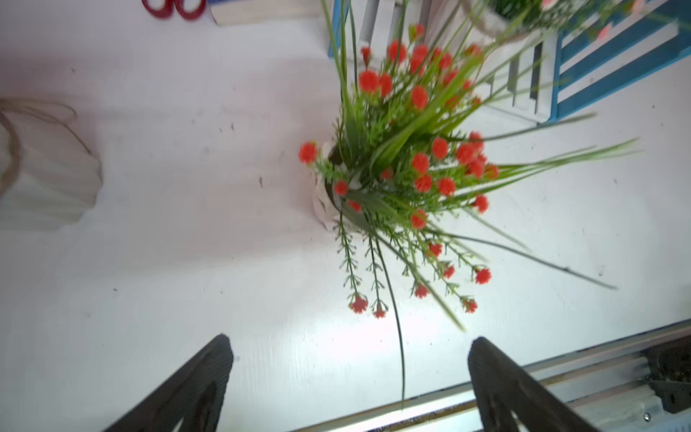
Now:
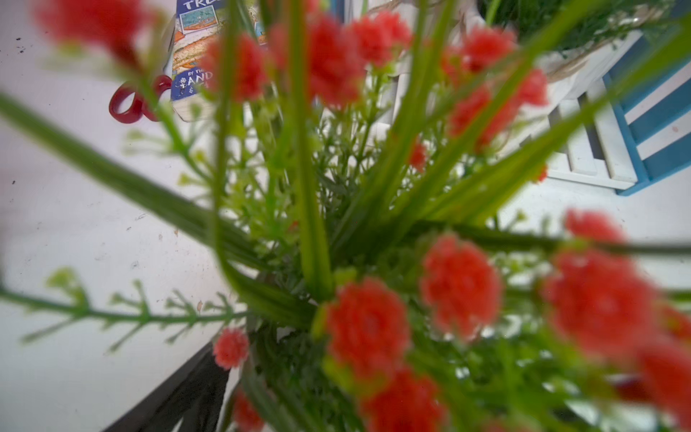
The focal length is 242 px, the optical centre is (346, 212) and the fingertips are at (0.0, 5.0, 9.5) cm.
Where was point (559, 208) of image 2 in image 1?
[498, 132]
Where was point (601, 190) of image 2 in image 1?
[528, 122]
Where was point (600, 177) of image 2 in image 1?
[528, 112]
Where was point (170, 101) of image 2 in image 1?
[205, 3]
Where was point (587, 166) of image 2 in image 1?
[523, 104]
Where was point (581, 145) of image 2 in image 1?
[524, 87]
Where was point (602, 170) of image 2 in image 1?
[532, 107]
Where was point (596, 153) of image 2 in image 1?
[532, 95]
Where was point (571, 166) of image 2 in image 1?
[514, 102]
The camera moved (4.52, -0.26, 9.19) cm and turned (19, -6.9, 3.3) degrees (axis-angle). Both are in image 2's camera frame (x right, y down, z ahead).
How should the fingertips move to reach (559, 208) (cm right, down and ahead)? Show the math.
Match in image 1: (498, 132)
Lens distortion: small, but non-square pixels can throw off triangulation
Depth by eye ≈ 20.4 cm
Right of the camera = (x − centre x) × depth ÷ focal length = (559 − 346) × 20.4 ÷ 242 = 18.0 cm
Down from the camera = (y − centre y) × depth ÷ focal length = (208 − 212) × 20.4 ÷ 242 = -0.3 cm
Offset = (right, down, depth) − fingertips = (18.0, -0.3, 20.4) − (0.0, 5.0, 9.5) = (18.0, -5.3, 10.9) cm
Between the fingers? no
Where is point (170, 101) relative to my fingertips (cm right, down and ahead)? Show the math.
Match in image 1: (205, 3)
Lens distortion: small
Corrected for the turn = (205, 3) rotated by (-19, 6.9, -3.3) degrees = (255, 127)
Shift in x = 255 − 170 = 85 px
Pixels from centre = 255 − 346 = -91 px
Depth = (focal length × move right − pixels from centre × move ahead) ÷ shift = (242 × 4.52 − (-91) × 9.19) ÷ 85 = (1093.84 − (-836.29)) ÷ 85 = 1930.13 ÷ 85 = 22.7 cm
Right of the camera ≈ -16.5 cm
Down from the camera ≈ -9.8 cm
Offset = (right, down, depth) − fingertips = (-16.5, -9.8, 22.7) − (0.0, 5.0, 9.5) = (-16.5, -14.8, 13.2) cm
Between the fingers? no
